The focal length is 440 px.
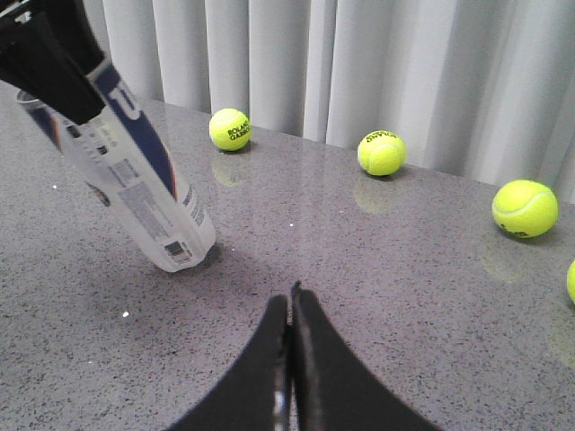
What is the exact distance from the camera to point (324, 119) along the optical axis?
0.759 meters

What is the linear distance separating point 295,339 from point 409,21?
0.645m

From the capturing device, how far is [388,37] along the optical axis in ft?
2.190

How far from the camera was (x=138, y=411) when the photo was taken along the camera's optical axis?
31.8 centimetres

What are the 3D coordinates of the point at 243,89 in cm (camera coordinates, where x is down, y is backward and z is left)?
(-21.9, -83.7, 7.9)

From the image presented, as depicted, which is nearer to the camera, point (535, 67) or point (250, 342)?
point (250, 342)

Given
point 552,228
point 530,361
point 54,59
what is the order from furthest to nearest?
point 552,228 → point 530,361 → point 54,59

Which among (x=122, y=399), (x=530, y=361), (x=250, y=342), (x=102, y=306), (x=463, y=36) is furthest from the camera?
(x=463, y=36)

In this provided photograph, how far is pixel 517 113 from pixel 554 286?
267 mm

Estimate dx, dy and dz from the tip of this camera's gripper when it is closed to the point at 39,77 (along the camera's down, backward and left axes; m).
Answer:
(-0.115, -0.173, 0.162)

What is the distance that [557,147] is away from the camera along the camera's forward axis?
626 mm

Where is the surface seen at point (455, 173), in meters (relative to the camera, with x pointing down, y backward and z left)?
(-0.050, -0.705, -0.270)

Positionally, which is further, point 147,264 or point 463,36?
point 463,36

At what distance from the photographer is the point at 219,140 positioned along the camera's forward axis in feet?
2.303

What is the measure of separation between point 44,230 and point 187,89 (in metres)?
0.493

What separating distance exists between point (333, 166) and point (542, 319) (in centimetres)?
36.0

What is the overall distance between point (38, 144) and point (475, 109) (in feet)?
2.226

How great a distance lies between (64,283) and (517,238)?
499 mm

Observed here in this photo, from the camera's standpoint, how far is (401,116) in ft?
2.279

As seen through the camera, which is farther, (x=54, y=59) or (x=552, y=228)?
(x=552, y=228)

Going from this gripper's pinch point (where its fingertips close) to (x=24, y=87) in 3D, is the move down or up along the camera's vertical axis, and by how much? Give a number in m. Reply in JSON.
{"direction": "up", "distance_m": 0.109}

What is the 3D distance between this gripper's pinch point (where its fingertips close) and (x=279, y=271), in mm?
344

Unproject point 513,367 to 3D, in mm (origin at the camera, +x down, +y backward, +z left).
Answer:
(132, -362, -186)

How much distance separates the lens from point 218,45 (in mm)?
807

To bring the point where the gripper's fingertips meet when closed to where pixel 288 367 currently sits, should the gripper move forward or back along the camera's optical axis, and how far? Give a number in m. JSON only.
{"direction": "back", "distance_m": 0.030}

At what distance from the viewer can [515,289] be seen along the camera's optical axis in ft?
1.467

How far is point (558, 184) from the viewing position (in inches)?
25.22
